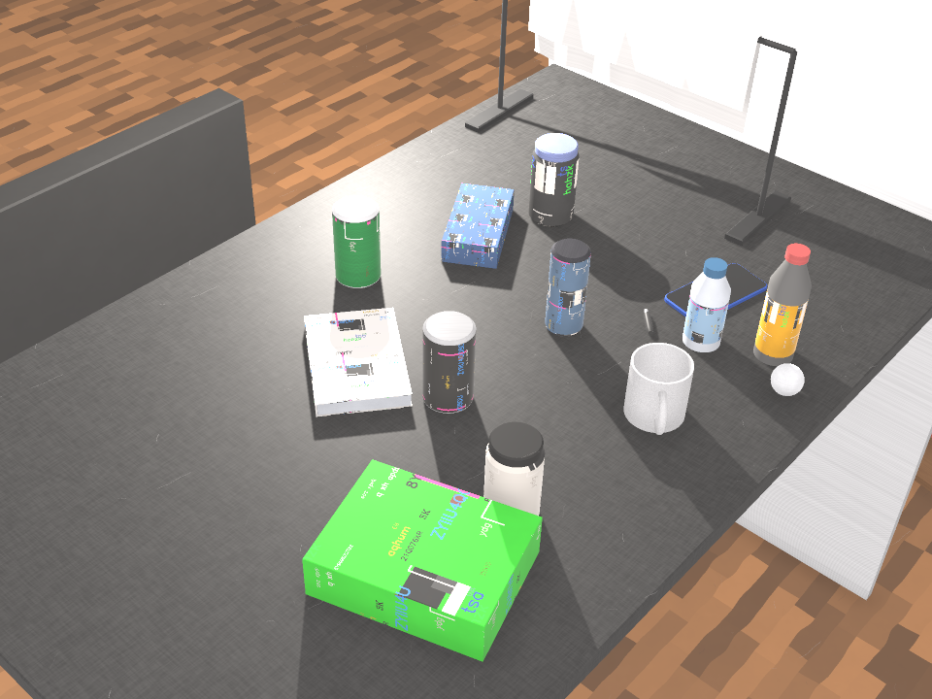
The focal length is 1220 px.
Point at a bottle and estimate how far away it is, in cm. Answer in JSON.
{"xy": [783, 308], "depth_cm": 159.2}
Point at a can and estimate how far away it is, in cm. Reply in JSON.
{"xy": [356, 241], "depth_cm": 170.5}
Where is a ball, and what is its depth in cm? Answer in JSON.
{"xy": [787, 380], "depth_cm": 158.1}
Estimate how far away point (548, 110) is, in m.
2.171
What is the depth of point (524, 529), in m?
1.342
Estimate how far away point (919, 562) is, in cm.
251.2
